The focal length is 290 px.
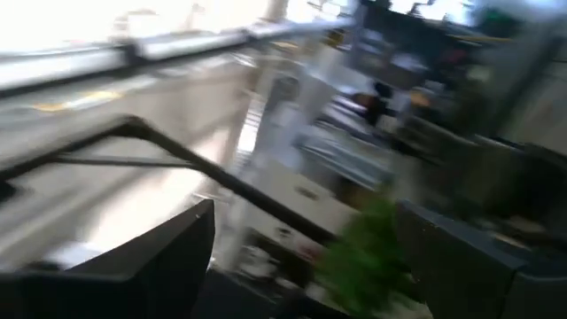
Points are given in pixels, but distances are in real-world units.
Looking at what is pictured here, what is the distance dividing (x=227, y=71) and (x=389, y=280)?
4165 millimetres

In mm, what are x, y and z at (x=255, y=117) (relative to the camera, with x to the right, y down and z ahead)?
(-426, -776, 5108)

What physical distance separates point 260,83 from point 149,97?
258.8 centimetres

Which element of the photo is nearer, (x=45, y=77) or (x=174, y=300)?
(x=174, y=300)

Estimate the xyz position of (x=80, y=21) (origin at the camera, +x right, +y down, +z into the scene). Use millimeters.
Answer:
(-905, -633, 1288)

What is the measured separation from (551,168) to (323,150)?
478.1 cm

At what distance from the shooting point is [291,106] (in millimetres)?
5095

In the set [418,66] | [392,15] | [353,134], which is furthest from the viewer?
[353,134]

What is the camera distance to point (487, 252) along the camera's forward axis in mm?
65

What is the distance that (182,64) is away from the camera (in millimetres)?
1636

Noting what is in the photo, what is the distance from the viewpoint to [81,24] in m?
1.295

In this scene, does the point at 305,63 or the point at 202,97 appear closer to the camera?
the point at 202,97

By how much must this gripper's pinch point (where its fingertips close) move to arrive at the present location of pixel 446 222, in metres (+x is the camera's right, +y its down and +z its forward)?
(0.038, 0.000, -0.026)

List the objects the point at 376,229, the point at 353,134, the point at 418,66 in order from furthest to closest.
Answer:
the point at 353,134 > the point at 418,66 > the point at 376,229

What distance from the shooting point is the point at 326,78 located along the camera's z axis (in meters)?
4.854

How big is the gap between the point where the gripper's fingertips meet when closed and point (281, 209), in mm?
678

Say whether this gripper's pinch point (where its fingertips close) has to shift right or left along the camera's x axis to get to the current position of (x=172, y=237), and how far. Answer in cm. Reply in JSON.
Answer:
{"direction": "left", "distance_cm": 3.8}

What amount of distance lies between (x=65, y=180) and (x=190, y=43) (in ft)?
5.393

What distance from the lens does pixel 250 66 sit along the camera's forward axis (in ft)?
15.708

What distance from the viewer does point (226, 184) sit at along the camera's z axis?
2.610ft

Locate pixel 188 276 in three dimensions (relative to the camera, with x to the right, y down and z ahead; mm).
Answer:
(-26, 33, 81)

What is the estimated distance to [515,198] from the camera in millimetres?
269

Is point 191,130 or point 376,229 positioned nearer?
point 376,229

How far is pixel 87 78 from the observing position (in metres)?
1.070

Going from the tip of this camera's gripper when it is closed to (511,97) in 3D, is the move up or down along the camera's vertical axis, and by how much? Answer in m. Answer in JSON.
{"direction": "up", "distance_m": 0.197}

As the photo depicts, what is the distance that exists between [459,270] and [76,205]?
9.940 ft

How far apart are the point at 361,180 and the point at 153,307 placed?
16.353 ft
